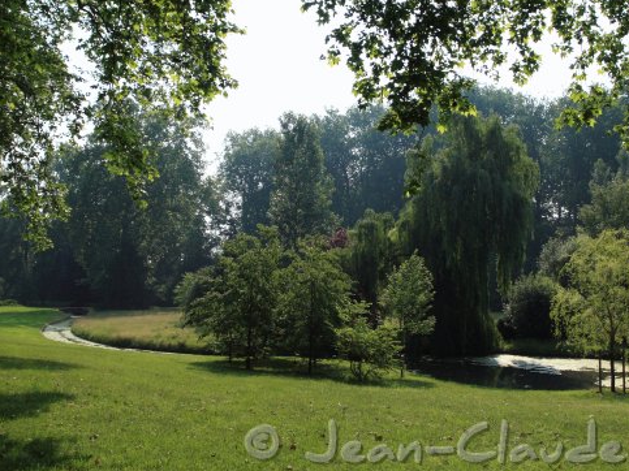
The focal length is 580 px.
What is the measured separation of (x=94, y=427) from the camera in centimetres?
860

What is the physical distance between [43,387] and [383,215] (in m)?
23.6

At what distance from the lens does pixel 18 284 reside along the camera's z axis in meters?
75.2

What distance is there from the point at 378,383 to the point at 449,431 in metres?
11.2

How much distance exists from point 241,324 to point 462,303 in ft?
41.9

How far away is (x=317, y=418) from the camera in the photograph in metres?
10.3

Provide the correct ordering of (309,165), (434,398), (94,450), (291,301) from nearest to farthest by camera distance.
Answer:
(94,450), (434,398), (291,301), (309,165)

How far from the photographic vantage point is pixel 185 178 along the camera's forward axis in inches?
2750

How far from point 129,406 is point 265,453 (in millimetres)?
3935

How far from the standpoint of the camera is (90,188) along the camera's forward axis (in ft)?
211

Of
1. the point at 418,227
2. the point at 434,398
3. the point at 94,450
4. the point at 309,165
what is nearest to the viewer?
the point at 94,450

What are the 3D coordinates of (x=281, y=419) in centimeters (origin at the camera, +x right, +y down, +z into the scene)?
(-54, 310, 995)

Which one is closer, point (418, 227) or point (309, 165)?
point (418, 227)

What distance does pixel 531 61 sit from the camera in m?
9.98

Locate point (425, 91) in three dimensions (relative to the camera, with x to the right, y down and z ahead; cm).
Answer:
(164, -214, 852)

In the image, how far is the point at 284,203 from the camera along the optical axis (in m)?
64.8

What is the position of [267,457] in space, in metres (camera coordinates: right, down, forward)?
(-0.58, 2.77, 7.42)

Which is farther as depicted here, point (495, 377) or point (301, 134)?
point (301, 134)

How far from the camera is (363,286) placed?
3168 cm

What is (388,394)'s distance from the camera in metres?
15.7

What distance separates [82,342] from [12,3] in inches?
1136

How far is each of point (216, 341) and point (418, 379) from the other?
828cm

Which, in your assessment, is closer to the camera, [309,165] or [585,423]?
[585,423]
